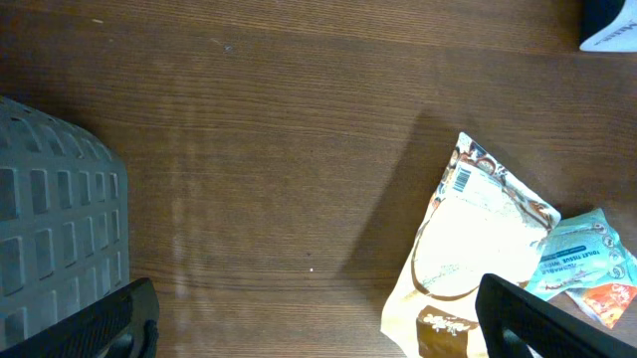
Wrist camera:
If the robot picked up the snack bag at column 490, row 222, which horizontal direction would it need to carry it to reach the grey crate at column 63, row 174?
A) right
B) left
B) left
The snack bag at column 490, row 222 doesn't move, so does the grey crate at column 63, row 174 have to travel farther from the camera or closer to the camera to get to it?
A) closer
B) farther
B) farther
